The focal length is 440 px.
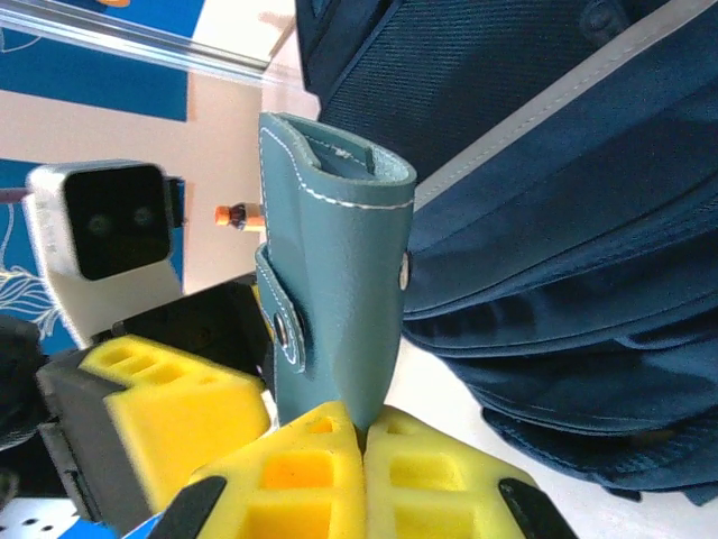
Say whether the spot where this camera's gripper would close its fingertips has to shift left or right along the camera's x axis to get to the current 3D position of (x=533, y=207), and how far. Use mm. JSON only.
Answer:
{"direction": "right", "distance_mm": 71}

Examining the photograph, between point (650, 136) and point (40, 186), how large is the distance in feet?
0.70

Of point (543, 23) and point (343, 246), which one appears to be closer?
point (343, 246)

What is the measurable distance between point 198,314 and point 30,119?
0.71m

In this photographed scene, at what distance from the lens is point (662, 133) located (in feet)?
0.45

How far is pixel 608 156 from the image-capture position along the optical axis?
15.3cm

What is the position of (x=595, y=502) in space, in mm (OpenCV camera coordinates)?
(138, 135, 250)

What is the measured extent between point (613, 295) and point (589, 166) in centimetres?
5.1

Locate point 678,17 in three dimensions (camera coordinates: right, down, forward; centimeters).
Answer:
(9.6, -7.4, 12.9)

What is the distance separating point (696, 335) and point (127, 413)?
0.602ft

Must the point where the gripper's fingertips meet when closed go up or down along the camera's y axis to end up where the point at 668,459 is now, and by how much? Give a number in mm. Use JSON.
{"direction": "down", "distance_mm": 44}

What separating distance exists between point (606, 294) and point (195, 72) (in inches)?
33.31

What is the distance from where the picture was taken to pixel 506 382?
0.23 m

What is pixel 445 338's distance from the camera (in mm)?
251

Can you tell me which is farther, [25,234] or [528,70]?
[25,234]

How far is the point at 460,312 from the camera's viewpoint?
0.24m

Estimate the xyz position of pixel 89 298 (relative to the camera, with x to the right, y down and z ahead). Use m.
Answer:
(-0.108, 0.012, 0.178)

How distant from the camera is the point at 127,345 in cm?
14.1

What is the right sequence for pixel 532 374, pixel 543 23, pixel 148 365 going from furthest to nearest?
pixel 532 374 > pixel 543 23 > pixel 148 365

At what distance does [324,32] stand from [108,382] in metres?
0.28

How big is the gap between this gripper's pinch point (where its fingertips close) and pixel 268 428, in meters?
0.04

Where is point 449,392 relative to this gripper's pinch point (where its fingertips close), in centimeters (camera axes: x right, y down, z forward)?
(7.6, 6.8, 26.7)

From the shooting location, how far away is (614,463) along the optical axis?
0.645 feet

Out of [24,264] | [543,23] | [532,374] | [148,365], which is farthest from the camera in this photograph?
[24,264]

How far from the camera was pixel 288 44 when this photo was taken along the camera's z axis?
0.72 meters

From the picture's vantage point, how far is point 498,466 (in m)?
0.07
